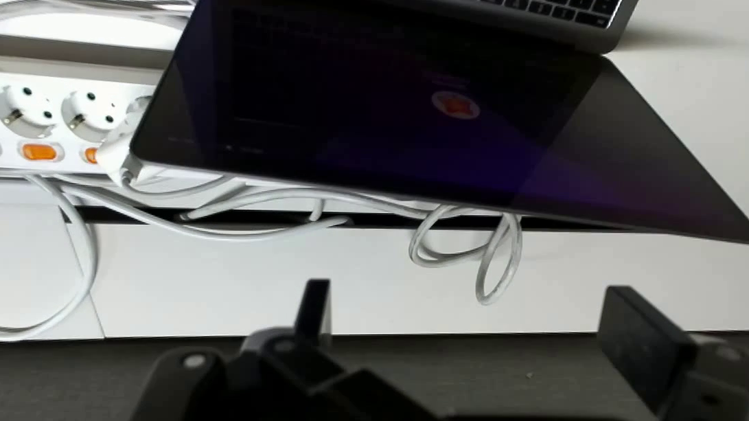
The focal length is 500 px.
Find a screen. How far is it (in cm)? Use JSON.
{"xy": [371, 117], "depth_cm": 25.3}
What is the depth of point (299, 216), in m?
0.484
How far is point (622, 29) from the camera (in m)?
0.383
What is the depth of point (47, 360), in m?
0.552
